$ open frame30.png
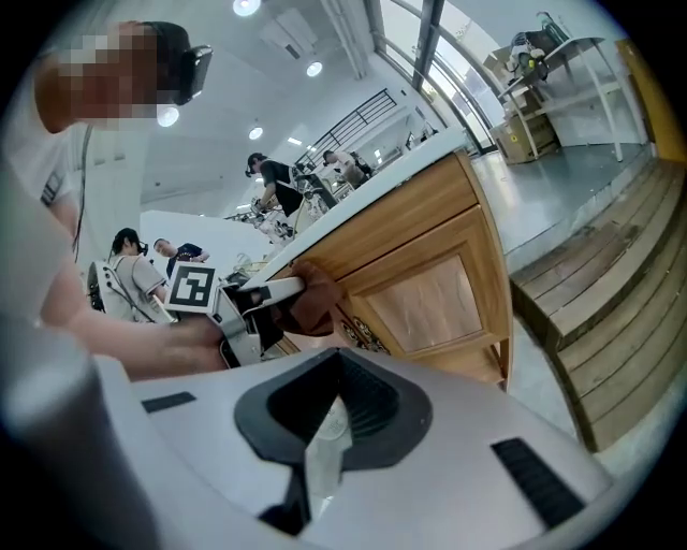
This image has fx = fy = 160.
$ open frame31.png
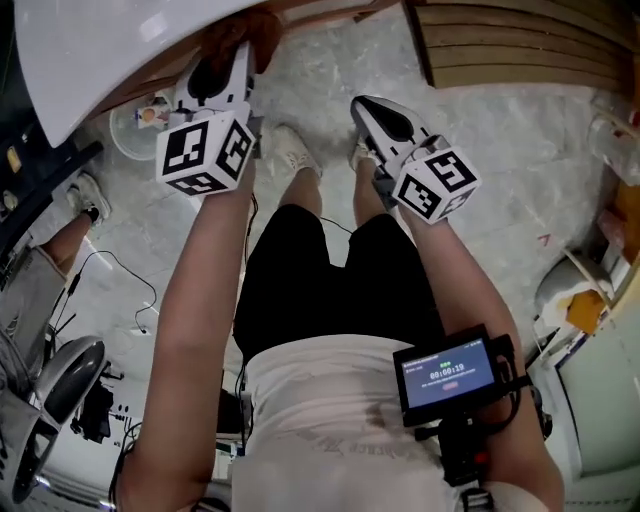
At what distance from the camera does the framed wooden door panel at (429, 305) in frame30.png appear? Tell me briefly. Close to 259 mm.
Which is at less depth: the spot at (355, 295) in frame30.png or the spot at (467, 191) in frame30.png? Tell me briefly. The spot at (467, 191) in frame30.png, it seems.
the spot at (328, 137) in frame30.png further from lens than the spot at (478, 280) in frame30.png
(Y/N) Y
